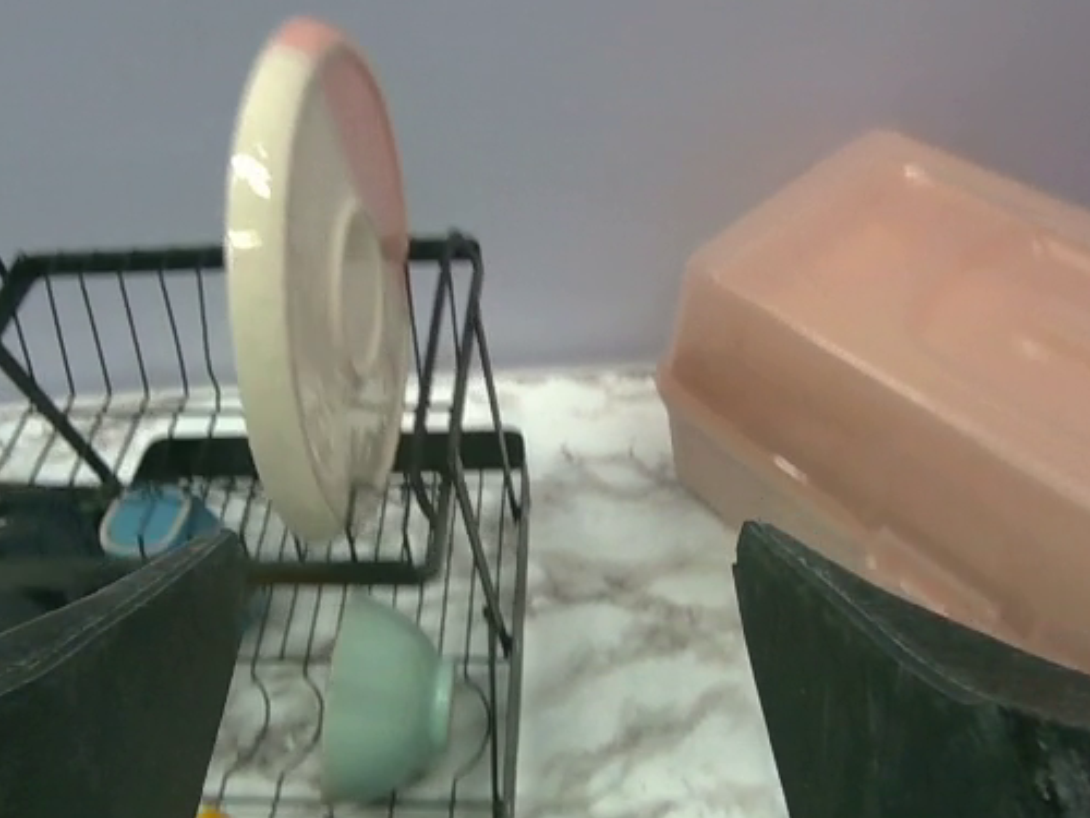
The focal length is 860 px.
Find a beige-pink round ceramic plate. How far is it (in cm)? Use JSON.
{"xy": [315, 195], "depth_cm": 30.8}
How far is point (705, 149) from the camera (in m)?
0.582
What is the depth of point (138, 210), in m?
0.624
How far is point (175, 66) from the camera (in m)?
0.539
